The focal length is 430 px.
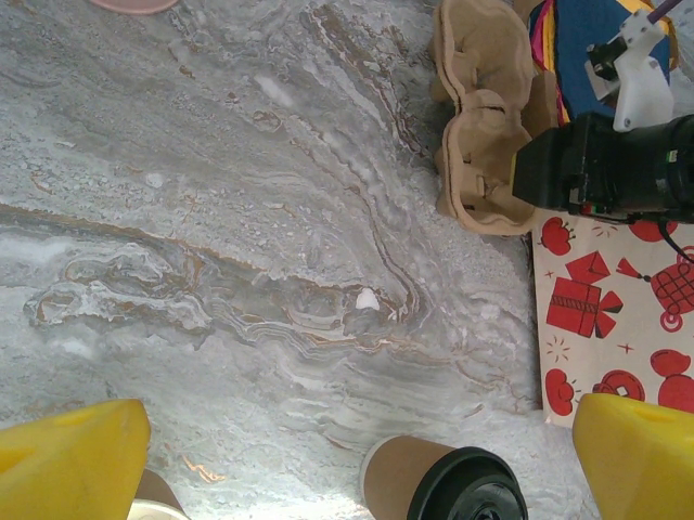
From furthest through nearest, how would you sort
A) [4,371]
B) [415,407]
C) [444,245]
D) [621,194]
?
[444,245] → [415,407] → [621,194] → [4,371]

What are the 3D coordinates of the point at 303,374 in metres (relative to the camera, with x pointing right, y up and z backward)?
(-0.037, -0.085, -0.316)

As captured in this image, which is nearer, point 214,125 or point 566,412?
point 214,125

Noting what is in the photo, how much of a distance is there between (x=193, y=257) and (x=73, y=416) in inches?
8.52

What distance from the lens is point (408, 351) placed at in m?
0.359

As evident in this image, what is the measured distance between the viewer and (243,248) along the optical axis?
0.305 meters

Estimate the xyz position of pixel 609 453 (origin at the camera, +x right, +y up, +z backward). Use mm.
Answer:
(50, -37, -82)

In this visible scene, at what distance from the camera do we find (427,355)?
1.208 ft

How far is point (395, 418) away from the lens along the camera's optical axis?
1.140ft

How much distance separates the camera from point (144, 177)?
0.919 ft

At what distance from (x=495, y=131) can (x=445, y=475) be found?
0.274 m

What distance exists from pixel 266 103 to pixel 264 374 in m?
0.202

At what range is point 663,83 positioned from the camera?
295 mm

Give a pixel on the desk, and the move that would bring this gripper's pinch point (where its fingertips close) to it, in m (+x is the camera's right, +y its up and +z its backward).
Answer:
[217, 217], offset (-0.096, 0.066, -0.206)

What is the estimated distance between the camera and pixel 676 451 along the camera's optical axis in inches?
2.59

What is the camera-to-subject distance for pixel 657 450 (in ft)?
0.227

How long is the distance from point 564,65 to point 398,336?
0.313 meters

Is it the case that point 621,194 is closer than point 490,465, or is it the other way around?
point 490,465
